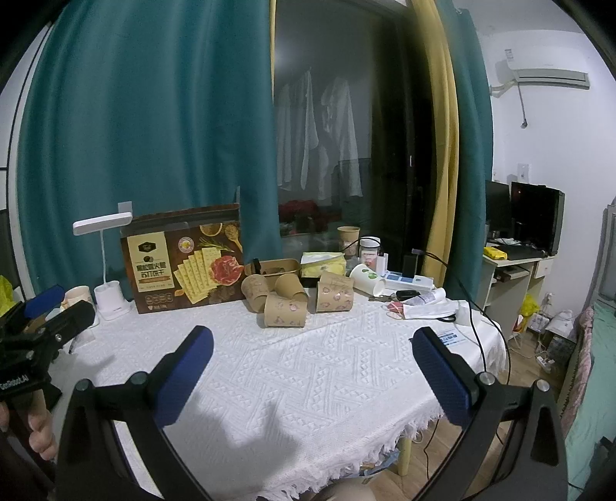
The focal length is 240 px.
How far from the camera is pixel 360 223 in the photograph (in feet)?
4.71

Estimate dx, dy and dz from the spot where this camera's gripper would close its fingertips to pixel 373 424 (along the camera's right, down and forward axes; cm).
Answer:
(8.4, 19.2, 12.9)

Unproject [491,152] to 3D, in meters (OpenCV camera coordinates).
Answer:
(1.135, -0.669, 1.055)

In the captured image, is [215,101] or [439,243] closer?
[215,101]

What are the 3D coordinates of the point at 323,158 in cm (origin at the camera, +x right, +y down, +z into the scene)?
(7.2, -57.1, 127.3)

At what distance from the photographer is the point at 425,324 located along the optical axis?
47.3 centimetres

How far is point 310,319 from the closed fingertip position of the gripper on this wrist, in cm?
41.1

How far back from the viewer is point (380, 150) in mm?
1208

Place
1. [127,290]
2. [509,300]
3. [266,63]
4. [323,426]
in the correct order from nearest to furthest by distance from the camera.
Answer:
1. [323,426]
2. [266,63]
3. [127,290]
4. [509,300]

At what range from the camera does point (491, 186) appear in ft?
3.72

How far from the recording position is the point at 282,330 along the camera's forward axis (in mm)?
492

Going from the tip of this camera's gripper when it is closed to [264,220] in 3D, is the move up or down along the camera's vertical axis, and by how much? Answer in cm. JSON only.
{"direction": "up", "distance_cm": 14.8}

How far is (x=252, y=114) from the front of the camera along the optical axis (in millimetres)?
540

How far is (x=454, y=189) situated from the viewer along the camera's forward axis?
0.90 meters

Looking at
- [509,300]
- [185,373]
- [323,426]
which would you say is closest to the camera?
[185,373]

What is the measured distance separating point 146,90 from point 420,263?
1.26 metres

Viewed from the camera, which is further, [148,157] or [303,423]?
[148,157]

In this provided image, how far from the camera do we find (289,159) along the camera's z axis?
1.15 m

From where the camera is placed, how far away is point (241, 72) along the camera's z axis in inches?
19.14

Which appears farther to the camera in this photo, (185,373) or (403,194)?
(403,194)

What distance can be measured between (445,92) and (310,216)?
936 millimetres

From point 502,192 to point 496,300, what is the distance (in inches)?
28.24

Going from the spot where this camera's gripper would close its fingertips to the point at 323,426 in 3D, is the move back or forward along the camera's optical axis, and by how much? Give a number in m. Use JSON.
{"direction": "forward", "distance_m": 0.133}

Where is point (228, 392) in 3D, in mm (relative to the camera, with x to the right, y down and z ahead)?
(-132, 214, 317)

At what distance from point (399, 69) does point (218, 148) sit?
1.08 m

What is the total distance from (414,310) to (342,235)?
0.35 meters

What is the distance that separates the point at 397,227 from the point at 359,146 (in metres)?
0.57
